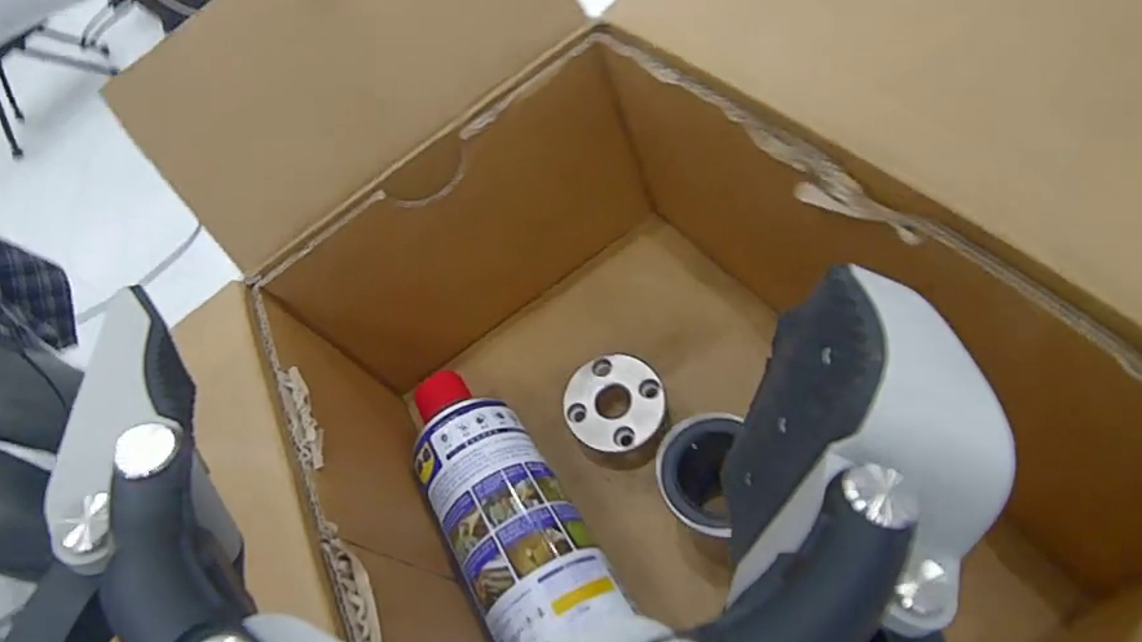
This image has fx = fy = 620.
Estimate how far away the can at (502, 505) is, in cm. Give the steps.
Actual size ≈ 6.3 cm
Edges: (442, 536), (558, 478)
Apparent size = √((558 − 442)² + (536 − 478)²) = 130 px
Depth = focal length × actual size ÷ apparent size = 620 × 6.3 ÷ 130 = 30.0 cm
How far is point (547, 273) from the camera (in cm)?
40.9
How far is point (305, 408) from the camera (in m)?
0.273
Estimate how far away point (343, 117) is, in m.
0.323
